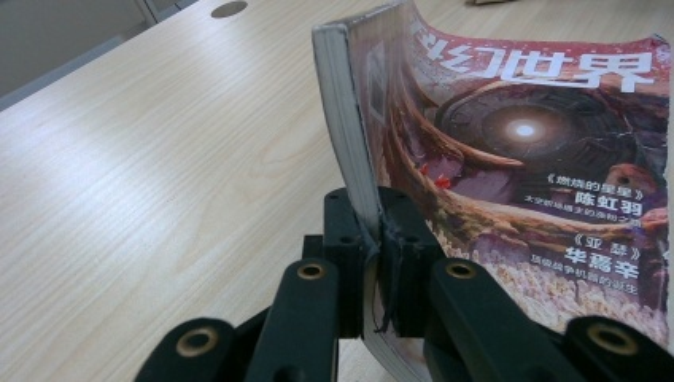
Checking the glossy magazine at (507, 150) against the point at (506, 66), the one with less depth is the glossy magazine at (507, 150).
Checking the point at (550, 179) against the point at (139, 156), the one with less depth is the point at (550, 179).
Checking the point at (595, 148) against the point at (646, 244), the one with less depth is the point at (646, 244).
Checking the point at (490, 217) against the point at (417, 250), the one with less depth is the point at (417, 250).
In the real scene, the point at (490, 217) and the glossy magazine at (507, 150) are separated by 49 mm, point to point.
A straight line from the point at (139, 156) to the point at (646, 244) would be 308 mm long.
